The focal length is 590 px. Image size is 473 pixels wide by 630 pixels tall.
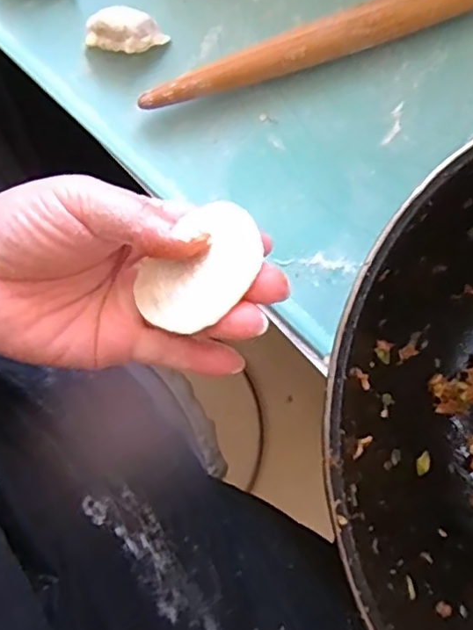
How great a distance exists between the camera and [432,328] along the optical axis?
1.047 ft

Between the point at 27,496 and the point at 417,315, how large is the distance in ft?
0.678

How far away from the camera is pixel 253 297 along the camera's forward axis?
8.29 inches

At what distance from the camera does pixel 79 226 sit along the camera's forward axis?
0.221 meters

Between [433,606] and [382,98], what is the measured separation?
10.92 inches

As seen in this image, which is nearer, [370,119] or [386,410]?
[386,410]

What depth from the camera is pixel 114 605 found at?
0.279 metres

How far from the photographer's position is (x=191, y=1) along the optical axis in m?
0.365

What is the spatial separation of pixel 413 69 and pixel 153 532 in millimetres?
302

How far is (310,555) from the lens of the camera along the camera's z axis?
0.425 m

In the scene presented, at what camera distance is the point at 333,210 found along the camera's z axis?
0.346 metres

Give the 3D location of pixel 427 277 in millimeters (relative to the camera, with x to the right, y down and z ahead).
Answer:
(101, -20, 302)

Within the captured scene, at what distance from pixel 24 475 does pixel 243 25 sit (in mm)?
285

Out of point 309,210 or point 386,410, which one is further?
point 309,210

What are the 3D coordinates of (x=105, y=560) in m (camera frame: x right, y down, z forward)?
(-0.058, 0.108, 0.284)

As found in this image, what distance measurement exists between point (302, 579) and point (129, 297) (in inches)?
10.29

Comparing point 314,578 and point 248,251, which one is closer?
point 248,251

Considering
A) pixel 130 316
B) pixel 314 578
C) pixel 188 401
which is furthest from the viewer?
pixel 188 401

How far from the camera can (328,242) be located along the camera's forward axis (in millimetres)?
346

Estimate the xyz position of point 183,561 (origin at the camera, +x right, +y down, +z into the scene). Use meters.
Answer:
(-0.025, 0.119, 0.307)

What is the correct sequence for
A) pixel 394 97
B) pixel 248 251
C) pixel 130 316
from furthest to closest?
1. pixel 394 97
2. pixel 130 316
3. pixel 248 251

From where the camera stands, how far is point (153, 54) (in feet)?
1.187

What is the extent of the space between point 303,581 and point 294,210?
0.246 metres
